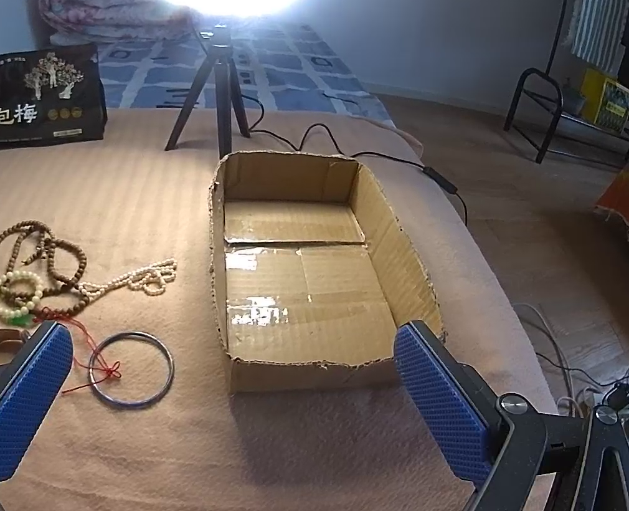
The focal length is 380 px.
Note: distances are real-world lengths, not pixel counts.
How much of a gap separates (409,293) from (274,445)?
0.562 ft

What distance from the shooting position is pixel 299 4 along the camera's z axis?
4.672ft

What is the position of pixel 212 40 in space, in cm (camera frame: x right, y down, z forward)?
(-11.7, -26.4, 40.5)

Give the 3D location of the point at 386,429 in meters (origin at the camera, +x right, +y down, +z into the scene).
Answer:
(0.062, 0.136, 0.278)

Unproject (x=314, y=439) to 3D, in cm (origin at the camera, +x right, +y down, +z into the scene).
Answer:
(0.6, 13.7, 26.4)

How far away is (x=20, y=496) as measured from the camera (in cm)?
16.8

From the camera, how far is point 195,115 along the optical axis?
596mm

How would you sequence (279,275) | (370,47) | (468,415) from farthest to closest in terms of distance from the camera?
1. (370,47)
2. (279,275)
3. (468,415)

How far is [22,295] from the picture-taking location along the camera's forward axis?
279mm

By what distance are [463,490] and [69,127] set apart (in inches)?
25.73

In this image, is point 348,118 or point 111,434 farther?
point 348,118

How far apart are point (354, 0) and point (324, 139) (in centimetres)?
127.8

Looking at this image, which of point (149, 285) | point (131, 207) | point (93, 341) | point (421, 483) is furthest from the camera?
point (131, 207)

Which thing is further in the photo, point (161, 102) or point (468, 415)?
point (161, 102)

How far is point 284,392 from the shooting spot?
288 millimetres

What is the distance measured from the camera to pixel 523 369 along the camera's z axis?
1.144 feet

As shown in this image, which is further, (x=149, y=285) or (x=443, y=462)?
(x=149, y=285)

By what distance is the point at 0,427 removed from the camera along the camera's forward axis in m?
0.05

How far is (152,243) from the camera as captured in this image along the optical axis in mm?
372

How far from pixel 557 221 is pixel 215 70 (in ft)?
4.35

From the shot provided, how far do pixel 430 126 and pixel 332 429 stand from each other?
1.60 meters

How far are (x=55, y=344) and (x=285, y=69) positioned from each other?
0.96m

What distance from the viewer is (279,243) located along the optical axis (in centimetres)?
39.8
